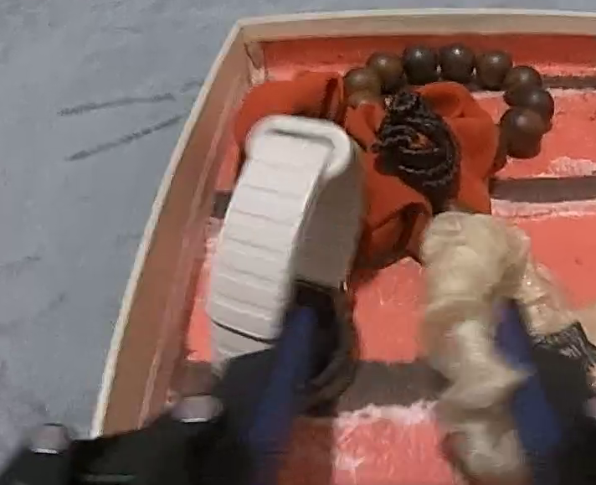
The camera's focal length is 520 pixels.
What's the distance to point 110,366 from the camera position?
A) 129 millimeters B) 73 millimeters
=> A)
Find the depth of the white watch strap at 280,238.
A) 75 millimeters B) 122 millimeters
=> B)
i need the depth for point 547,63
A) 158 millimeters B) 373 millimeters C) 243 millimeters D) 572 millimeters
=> C)
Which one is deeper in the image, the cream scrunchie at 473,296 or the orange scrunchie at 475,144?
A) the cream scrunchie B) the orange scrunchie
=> B)
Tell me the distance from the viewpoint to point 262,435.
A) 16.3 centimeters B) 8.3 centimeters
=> B)
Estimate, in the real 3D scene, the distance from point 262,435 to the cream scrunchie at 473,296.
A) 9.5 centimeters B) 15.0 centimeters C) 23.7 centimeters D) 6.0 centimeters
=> D)
